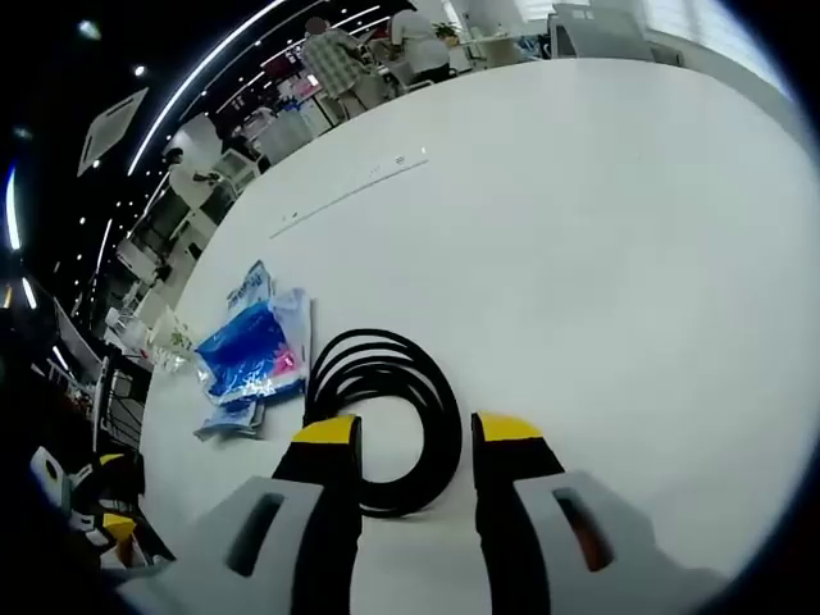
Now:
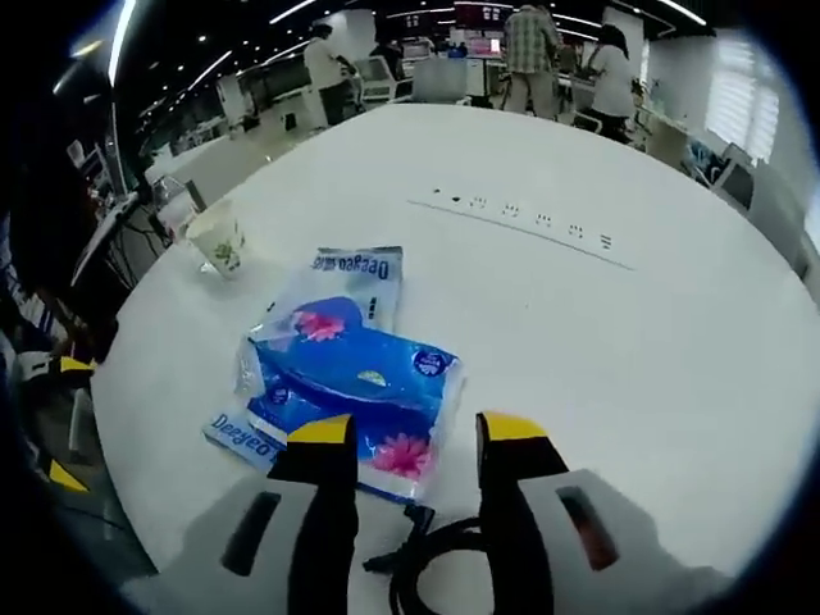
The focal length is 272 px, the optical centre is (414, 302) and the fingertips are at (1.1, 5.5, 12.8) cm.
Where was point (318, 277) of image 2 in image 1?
[231, 311]
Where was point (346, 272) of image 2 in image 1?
[243, 296]
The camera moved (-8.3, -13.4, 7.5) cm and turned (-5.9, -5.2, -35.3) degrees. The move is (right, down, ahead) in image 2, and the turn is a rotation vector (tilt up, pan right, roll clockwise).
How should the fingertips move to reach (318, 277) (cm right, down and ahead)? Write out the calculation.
In image 1: (231, 311)
Lens distortion: too large to triangulate
Estimated depth ≈ 25.1 cm
Right of the camera ≈ -9.4 cm
Down from the camera ≈ -2.4 cm
From the fingertips = (right, down, depth) - fingertips = (-9.4, -2.4, 25.1) - (1.1, 5.5, 12.8) = (-10.5, -7.9, 12.3) cm
Is that point where the fingertips would close? no
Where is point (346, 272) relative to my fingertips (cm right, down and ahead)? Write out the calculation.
In image 1: (243, 296)
Lens distortion: too large to triangulate
Estimated depth ≈ 24.7 cm
Right of the camera ≈ -6.4 cm
Down from the camera ≈ -2.8 cm
From the fingertips = (right, down, depth) - fingertips = (-6.4, -2.8, 24.7) - (1.1, 5.5, 12.8) = (-7.5, -8.3, 11.9) cm
Is that point where the fingertips would close? no
